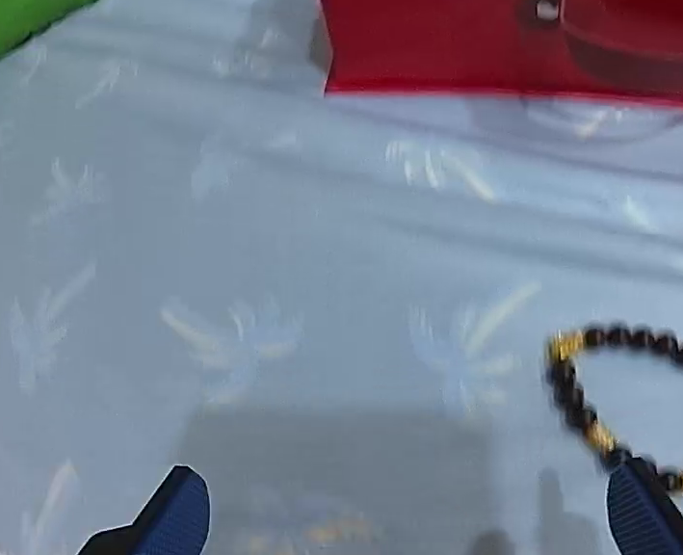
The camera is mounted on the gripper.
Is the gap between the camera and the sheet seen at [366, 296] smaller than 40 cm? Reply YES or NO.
YES
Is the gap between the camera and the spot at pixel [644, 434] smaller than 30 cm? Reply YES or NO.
YES
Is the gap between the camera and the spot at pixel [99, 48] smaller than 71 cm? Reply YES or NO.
YES
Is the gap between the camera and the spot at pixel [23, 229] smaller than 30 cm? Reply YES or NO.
YES
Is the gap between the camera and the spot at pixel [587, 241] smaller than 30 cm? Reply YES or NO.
YES
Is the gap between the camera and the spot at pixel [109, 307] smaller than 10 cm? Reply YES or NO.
NO
